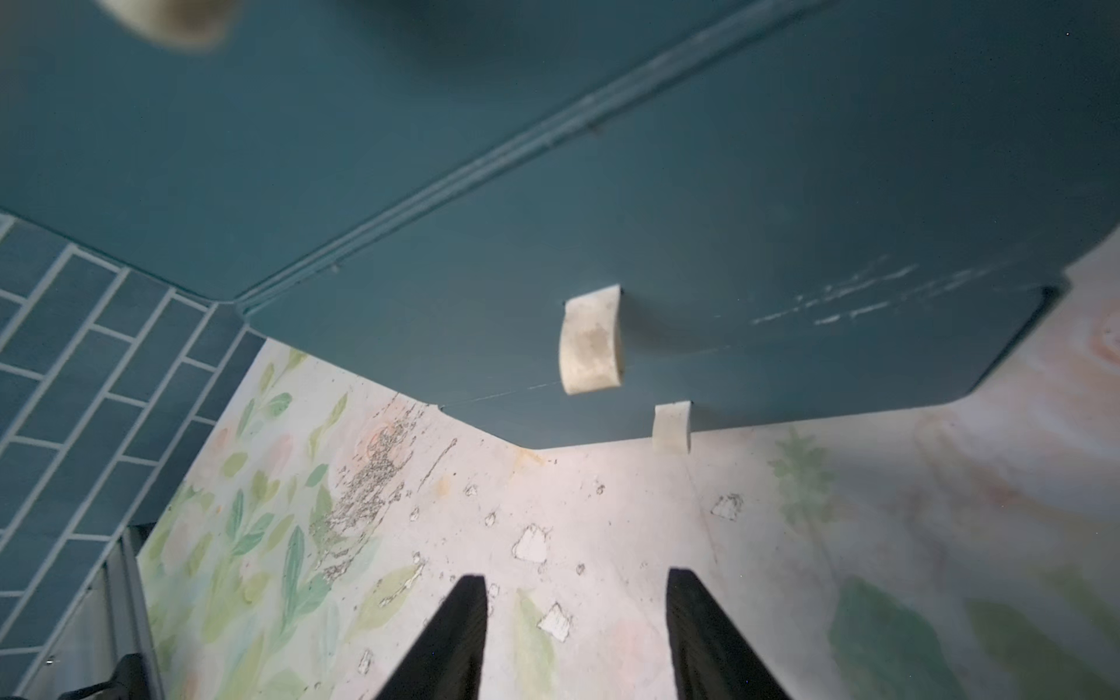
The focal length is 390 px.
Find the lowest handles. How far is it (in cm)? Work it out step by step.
Pixel: (671, 426)
Opposite edges: (671, 452), (672, 403)
Size in the image = √((672 − 671)² + (452 − 403)²) = 49 px
Physical size ≈ 1.7 cm
Distance from the camera = focal length × physical size ÷ size in the image = 390 × 1.7 ÷ 49 = 13.5 cm
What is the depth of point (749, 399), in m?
0.143
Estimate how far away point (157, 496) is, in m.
0.508
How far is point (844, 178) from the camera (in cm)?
6.2
